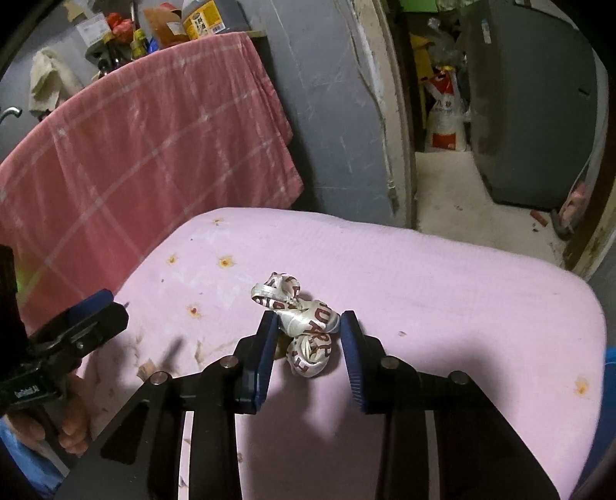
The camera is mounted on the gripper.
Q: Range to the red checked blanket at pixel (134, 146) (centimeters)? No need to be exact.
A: The camera is 22 cm from the red checked blanket at pixel (134, 146).
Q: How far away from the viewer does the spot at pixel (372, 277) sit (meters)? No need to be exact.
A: Approximately 0.15 m.
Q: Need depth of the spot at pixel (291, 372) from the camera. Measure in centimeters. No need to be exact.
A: Roughly 12 cm.
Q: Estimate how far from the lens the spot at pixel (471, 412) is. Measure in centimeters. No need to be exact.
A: About 5 cm from the camera.
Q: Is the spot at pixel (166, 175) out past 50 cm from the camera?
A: No
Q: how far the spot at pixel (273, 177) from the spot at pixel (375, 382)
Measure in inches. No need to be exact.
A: Looks like 18 in.
